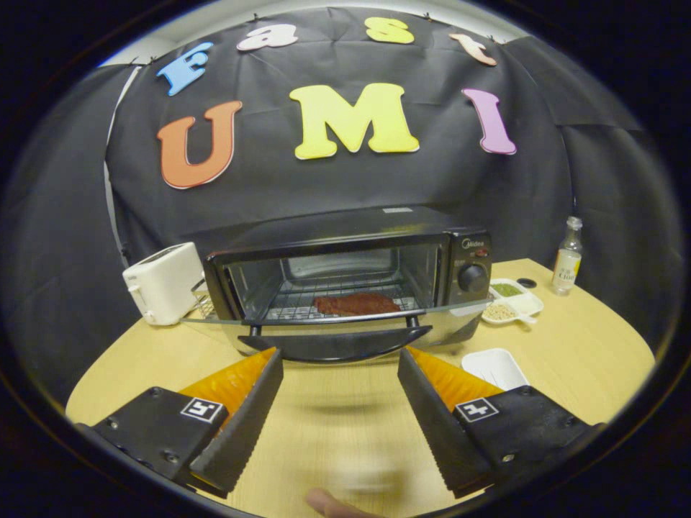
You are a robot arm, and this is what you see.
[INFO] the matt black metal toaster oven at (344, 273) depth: 48 cm.
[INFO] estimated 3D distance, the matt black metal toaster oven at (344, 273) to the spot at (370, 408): 32 cm.
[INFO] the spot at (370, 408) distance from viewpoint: 21 cm.
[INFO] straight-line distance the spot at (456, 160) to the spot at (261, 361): 72 cm.
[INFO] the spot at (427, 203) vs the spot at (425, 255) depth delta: 32 cm.
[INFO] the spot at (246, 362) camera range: 12 cm.
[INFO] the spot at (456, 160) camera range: 57 cm.
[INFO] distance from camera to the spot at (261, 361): 12 cm.
